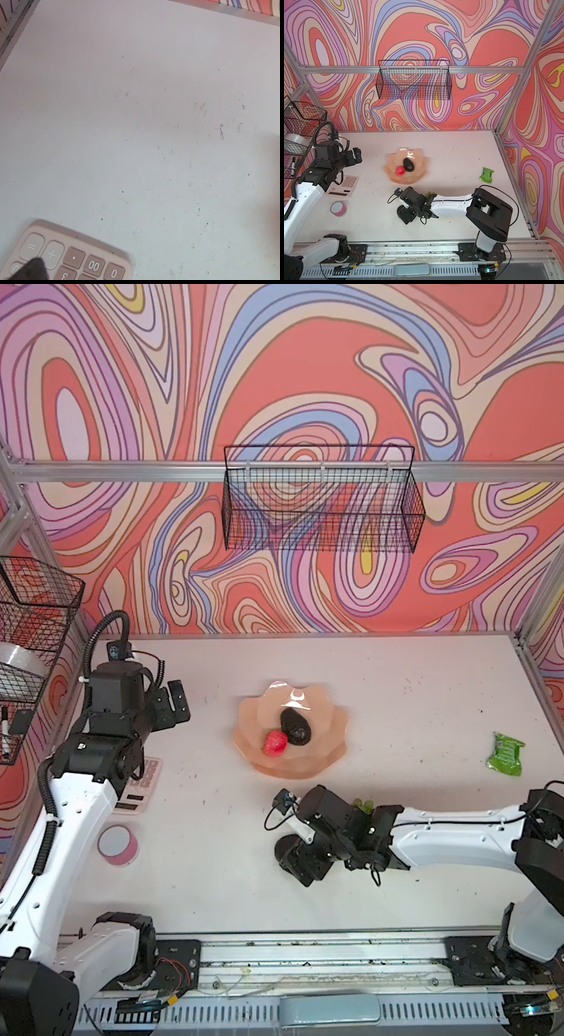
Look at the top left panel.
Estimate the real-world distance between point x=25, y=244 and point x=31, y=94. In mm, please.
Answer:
Around 178 mm, point to point.
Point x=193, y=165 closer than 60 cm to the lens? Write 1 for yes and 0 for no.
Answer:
1
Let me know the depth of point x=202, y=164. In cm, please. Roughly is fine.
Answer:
Close to 38 cm.
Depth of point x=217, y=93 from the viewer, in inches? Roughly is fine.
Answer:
I'd estimate 16 in.
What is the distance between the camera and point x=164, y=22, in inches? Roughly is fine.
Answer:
It's roughly 18 in from the lens.
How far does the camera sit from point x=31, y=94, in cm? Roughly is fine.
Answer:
Point x=31, y=94 sits about 42 cm away.
